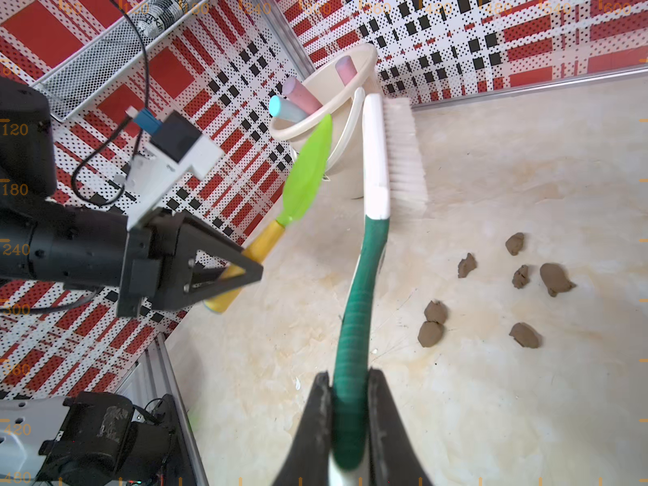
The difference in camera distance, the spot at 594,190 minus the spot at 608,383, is 0.08 metres.
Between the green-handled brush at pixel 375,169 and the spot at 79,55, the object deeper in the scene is the spot at 79,55.
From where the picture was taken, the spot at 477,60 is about 0.50 metres away.
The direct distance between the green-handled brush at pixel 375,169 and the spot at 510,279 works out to 0.25 metres.
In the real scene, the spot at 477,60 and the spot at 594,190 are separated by 0.35 metres, point to point.
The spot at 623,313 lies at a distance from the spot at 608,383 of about 0.06 metres.
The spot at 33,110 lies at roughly 0.18 metres from the camera.
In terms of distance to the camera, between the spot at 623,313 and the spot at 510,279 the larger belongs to the spot at 510,279.
